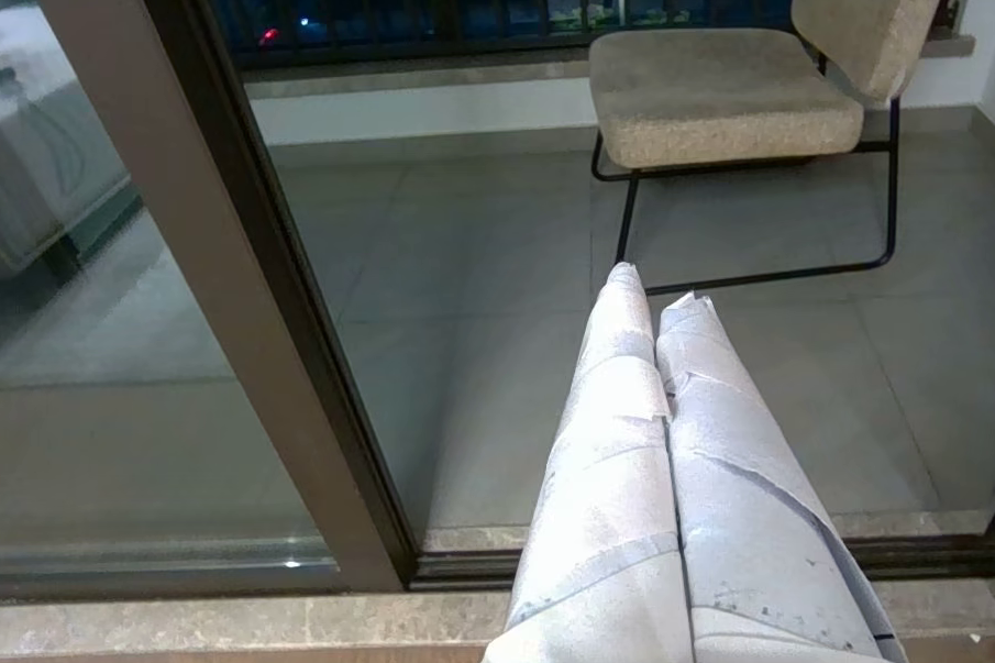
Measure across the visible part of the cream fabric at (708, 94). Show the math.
Physical size ~ 51.9 cm
Edges: (594, 102), (833, 86)
Size in pixels = sqrt((833 - 594)**2 + (102 - 86)**2) = 240 px
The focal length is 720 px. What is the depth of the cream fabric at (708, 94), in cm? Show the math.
Depth = focal length * physical size / size in pixels = 720 * 51.9 / 240 = 155.7 cm
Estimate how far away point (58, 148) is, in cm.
162.5
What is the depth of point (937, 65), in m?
2.125
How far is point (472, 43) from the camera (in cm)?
216.3
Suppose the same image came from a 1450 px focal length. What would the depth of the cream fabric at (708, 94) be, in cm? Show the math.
Depth = focal length * physical size / size in pixels = 1450 * 51.9 / 240 = 313.6 cm
